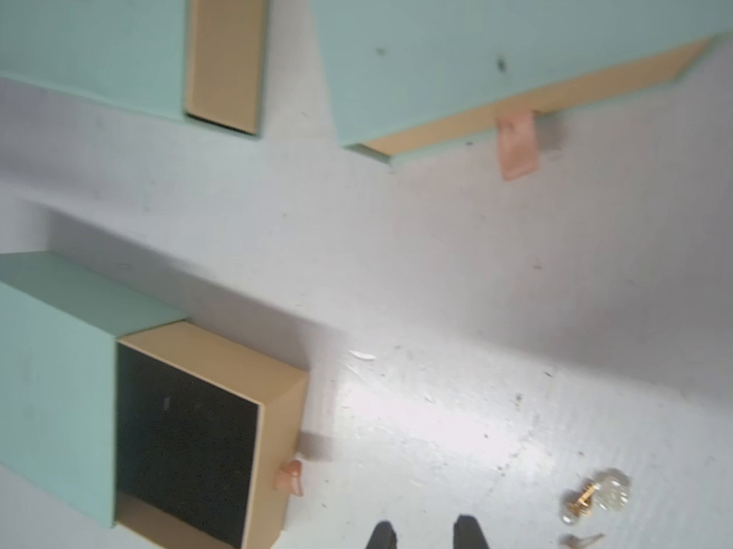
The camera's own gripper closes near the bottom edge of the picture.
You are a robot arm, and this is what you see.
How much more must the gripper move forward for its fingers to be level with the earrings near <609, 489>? Still 36 mm.
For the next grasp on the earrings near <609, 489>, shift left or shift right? Should be right.
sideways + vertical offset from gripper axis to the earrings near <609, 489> Move 74 mm to the right and 26 mm down.
